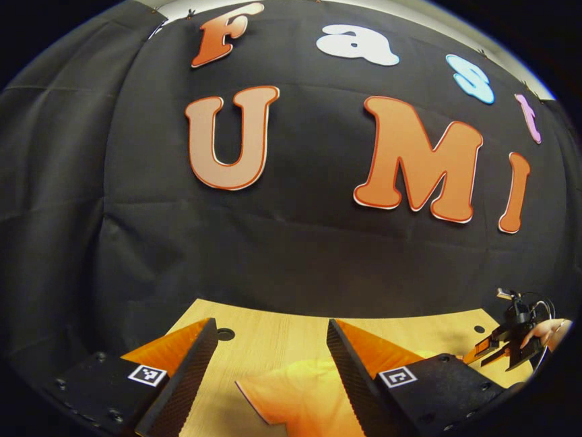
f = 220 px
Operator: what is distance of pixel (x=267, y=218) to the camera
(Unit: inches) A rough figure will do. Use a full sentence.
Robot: In this image, the depth of pixel (x=267, y=218) is roughly 22 inches.
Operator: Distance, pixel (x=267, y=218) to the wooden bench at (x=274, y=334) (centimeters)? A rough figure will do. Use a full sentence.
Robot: A straight line from pixel (x=267, y=218) to the wooden bench at (x=274, y=334) would be 36 centimeters long.
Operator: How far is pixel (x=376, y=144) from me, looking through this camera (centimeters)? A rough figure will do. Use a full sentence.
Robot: In this image, the depth of pixel (x=376, y=144) is roughly 48 centimeters.
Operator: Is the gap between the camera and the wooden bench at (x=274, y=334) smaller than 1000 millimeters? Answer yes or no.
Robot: yes
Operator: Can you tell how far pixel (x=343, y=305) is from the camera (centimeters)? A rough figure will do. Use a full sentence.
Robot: Pixel (x=343, y=305) has a depth from the camera of 60 centimeters.
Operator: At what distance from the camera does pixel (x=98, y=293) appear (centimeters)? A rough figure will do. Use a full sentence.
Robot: Pixel (x=98, y=293) is at a depth of 47 centimeters.
